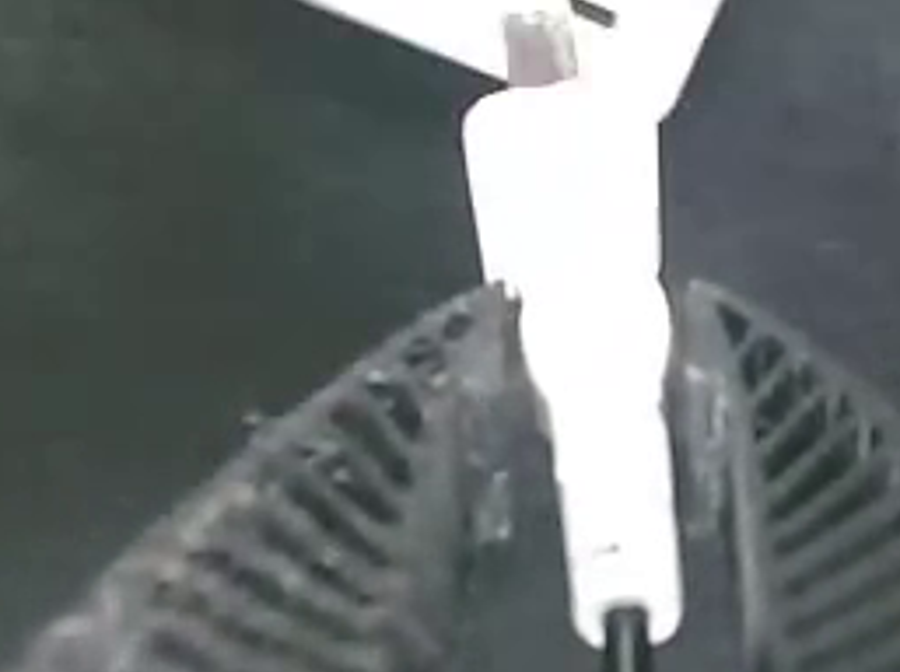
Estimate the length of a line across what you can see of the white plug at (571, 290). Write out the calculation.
Physical size: about 4.4 cm
Edges: (556, 85), (598, 644)
Apparent size = sqrt((598 - 556)^2 + (644 - 85)^2) = 561 px
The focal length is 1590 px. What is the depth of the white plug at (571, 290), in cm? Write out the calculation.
Depth = focal length * physical size / apparent size = 1590 * 4.4 / 561 = 12.5 cm
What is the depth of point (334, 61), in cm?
16.2
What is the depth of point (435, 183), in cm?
16.5
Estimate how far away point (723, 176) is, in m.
0.165
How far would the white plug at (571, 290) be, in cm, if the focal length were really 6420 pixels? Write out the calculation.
Depth = focal length * physical size / apparent size = 6420 * 4.4 / 561 = 50.4 cm
